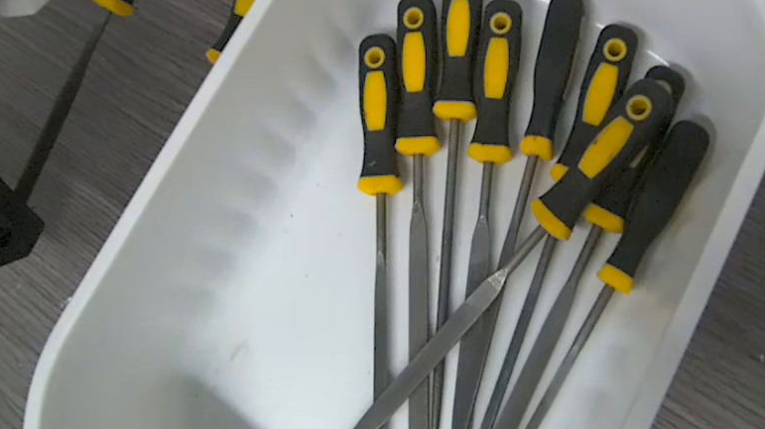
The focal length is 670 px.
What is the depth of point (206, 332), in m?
0.255
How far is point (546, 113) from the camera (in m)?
0.248
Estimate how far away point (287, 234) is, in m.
0.265
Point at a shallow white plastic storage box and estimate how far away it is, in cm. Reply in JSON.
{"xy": [200, 382], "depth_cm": 25.3}
